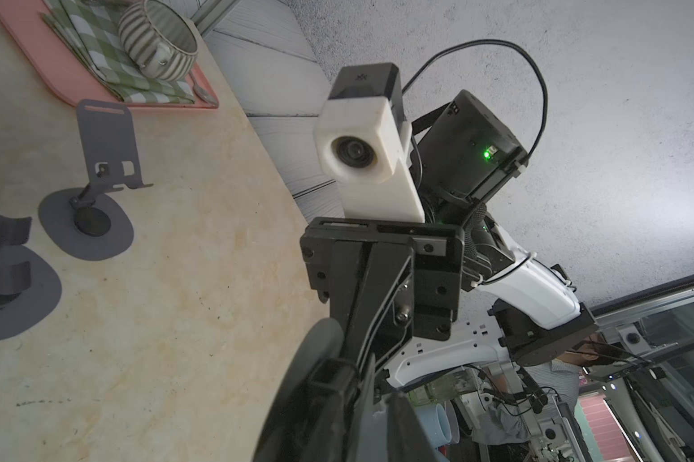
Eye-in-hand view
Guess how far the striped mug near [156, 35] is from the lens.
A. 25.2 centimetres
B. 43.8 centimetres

B. 43.8 centimetres

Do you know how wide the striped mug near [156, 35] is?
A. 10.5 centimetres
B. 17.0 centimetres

A. 10.5 centimetres

